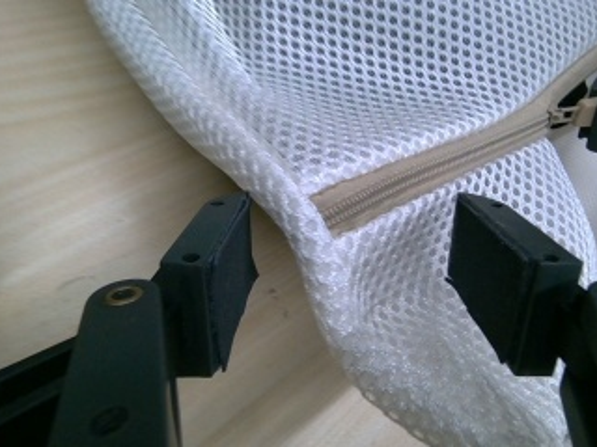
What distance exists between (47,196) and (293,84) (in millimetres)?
105

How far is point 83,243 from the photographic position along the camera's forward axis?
157 millimetres

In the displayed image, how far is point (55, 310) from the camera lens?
14.4cm

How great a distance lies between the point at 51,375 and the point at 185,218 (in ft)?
0.37

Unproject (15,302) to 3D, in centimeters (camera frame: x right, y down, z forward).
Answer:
(-9.4, 2.7, 14.1)

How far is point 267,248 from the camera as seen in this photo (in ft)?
0.60

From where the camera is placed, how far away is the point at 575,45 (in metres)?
0.18

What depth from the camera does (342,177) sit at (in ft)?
0.38

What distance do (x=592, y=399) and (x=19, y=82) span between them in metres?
0.22

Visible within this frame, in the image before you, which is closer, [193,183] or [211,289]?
[211,289]

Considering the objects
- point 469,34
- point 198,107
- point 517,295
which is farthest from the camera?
point 469,34

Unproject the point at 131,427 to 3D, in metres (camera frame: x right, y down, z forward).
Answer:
(-0.019, 0.024, 0.048)

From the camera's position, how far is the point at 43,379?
0.07 m

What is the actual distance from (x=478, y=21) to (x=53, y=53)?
0.620 ft

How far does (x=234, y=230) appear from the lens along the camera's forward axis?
88mm

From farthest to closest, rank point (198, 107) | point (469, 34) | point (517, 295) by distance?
1. point (469, 34)
2. point (198, 107)
3. point (517, 295)

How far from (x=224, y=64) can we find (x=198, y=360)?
12.5 cm

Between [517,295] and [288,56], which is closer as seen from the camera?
[517,295]

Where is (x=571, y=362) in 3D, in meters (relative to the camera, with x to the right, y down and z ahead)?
(0.049, 0.025, 0.068)

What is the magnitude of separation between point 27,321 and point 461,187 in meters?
0.16

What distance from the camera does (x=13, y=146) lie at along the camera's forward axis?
165 millimetres

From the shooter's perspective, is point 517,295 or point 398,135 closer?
point 517,295

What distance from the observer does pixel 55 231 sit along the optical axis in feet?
0.51
